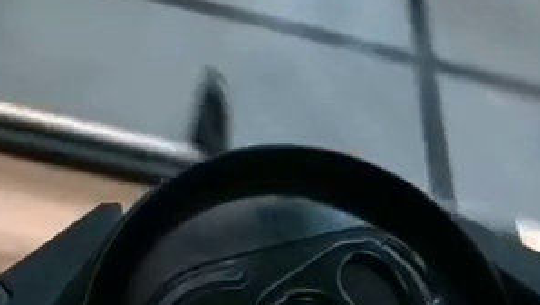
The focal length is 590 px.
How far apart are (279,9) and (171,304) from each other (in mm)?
1940

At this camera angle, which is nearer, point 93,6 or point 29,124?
point 29,124

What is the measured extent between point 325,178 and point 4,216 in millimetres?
320

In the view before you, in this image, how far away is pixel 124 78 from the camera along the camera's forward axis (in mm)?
1586

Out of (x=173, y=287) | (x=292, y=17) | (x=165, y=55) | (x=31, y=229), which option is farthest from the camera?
(x=292, y=17)

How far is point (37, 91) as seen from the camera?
1.48 m

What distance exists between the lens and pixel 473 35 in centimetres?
214.9

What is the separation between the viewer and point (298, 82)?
69.13 inches

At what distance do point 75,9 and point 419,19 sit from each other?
3.903 ft

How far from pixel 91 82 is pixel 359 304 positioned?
1.56 m

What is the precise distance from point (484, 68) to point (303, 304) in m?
2.12

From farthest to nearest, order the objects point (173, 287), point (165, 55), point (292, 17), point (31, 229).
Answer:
point (292, 17)
point (165, 55)
point (31, 229)
point (173, 287)

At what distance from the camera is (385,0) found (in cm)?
213.4

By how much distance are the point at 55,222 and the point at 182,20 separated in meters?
1.50

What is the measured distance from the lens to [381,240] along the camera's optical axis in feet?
0.27

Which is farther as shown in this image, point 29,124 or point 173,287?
point 29,124

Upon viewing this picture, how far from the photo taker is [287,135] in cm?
161.5

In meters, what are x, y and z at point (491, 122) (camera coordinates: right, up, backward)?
(0.687, 0.096, -1.876)

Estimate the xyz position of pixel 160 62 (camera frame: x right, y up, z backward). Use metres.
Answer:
(-0.316, 0.258, -1.656)

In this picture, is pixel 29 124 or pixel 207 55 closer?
pixel 29 124

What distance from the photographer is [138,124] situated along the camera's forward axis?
59.15 inches

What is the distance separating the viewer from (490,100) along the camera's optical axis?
1938mm

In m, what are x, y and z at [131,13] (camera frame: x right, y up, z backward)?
(-0.425, 0.424, -1.751)
